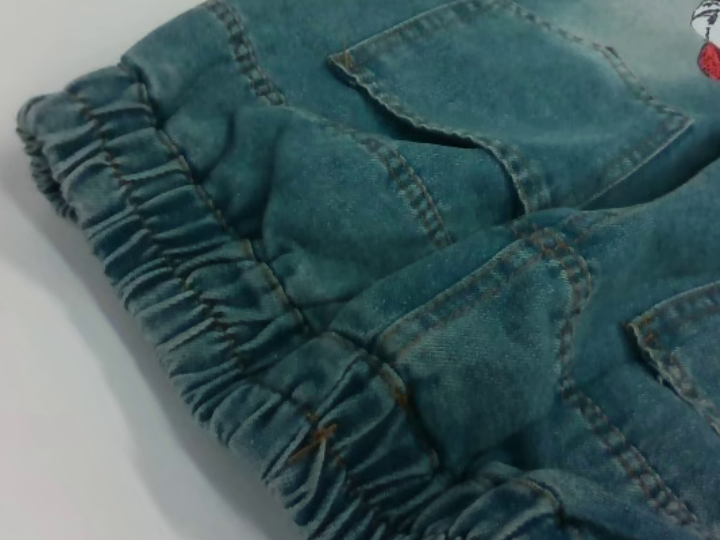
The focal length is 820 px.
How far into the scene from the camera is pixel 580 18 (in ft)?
1.299

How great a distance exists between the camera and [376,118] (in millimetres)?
310

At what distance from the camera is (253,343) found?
0.248m

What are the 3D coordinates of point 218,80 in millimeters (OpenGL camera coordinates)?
(-50, 67, -290)

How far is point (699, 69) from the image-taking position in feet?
1.309

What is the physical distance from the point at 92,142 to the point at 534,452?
0.166m

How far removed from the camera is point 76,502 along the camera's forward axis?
0.225 meters

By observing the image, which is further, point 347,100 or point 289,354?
point 347,100

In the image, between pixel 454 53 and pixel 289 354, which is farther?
pixel 454 53

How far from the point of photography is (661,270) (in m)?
0.302

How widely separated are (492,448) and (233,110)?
0.144 metres

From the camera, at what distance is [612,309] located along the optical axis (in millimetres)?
287

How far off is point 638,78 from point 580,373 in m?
0.168

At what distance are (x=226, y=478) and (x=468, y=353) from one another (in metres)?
0.081

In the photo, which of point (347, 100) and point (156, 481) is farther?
point (347, 100)

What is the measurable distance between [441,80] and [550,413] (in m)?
0.144

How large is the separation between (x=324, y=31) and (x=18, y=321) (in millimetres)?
161

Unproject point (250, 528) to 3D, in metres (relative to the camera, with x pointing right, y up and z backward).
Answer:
(-0.031, -0.073, -0.234)

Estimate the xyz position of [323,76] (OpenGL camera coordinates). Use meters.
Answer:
(-0.014, 0.074, -0.312)

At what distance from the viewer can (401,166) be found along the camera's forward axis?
0.949 ft

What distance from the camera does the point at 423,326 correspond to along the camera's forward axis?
0.254 meters
